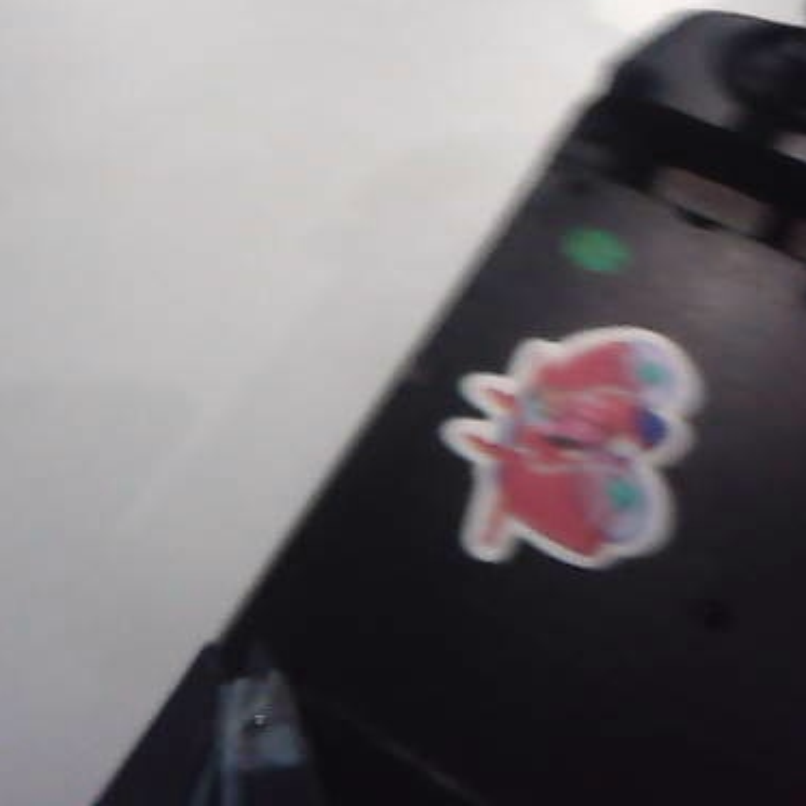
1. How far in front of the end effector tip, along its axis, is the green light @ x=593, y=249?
~3.6 inches
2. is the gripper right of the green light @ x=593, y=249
no
